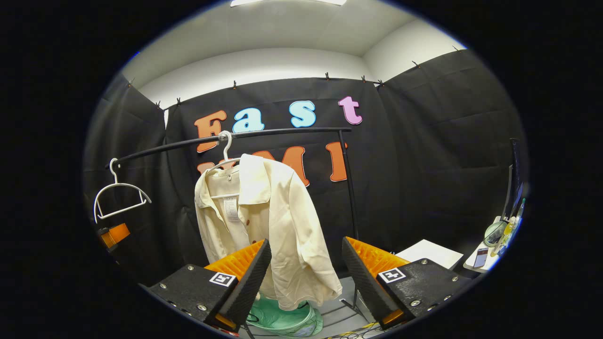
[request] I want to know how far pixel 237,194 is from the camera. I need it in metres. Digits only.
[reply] 0.402
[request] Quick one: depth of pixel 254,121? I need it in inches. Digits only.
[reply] 43.1
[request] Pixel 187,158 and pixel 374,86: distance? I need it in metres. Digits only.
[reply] 1.983
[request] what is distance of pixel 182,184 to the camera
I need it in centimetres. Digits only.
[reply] 96.3
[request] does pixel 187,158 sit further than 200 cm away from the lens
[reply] no
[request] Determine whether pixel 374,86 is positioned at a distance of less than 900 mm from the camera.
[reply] no
